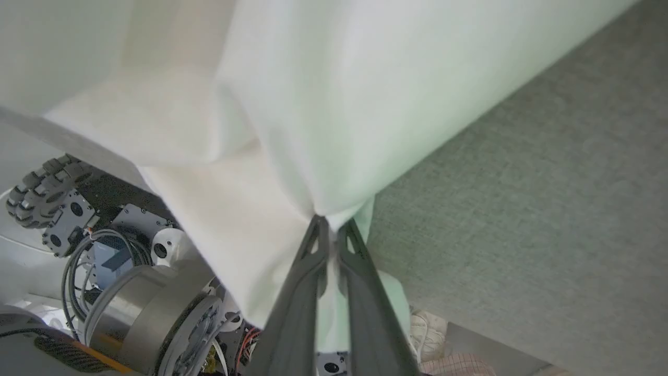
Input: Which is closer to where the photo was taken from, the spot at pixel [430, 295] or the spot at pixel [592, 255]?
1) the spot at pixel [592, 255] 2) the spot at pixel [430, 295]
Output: 1
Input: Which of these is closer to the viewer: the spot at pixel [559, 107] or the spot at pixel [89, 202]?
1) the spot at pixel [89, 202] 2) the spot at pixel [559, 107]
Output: 2
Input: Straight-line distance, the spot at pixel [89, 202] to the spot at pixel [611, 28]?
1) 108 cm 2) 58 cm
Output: 2
